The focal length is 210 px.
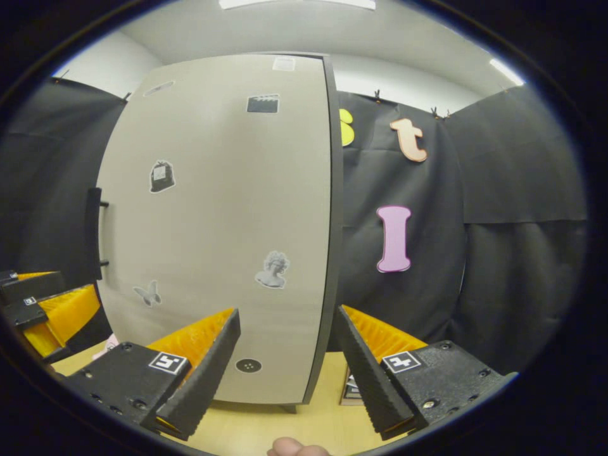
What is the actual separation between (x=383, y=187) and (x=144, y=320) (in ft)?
2.83

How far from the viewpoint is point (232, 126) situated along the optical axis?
0.23 meters

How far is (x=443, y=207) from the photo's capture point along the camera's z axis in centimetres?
73.3

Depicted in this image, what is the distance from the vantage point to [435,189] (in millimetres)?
742

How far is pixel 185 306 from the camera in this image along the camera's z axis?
22.4 cm

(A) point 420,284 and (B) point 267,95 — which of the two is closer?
(B) point 267,95

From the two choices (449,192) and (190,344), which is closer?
(190,344)

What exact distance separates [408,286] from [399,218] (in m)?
0.31

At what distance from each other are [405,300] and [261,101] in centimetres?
85.0

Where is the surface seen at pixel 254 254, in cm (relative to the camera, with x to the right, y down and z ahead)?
(-5.8, 3.6, 23.3)

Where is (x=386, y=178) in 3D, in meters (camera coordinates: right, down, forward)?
(0.340, -0.226, 0.757)

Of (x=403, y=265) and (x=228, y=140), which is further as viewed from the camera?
(x=403, y=265)

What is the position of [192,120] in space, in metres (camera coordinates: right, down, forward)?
(-0.154, -0.178, 0.220)

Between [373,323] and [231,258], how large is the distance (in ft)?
0.59

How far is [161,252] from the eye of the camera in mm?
221

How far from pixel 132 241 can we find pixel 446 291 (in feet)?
3.43

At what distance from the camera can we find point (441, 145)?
765mm

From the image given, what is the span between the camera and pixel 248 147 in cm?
22.9

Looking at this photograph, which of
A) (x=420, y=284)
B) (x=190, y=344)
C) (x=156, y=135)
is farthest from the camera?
(x=420, y=284)

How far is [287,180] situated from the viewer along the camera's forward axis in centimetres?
23.4

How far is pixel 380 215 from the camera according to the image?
2.425ft

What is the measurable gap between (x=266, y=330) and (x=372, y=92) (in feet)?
4.04

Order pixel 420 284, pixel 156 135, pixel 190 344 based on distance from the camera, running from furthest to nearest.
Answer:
pixel 420 284
pixel 156 135
pixel 190 344
